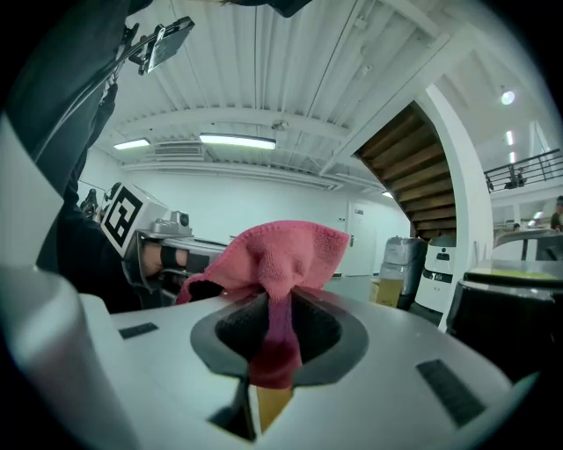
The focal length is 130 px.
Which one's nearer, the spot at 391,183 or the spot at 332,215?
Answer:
the spot at 391,183
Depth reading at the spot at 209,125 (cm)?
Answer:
176 centimeters
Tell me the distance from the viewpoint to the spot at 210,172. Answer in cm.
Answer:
284 centimeters
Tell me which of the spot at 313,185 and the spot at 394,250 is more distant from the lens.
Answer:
the spot at 313,185
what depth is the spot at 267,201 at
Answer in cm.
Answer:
303 centimeters
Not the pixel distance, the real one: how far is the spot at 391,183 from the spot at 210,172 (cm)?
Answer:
380 centimeters
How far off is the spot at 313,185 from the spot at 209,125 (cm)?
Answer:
252 centimeters
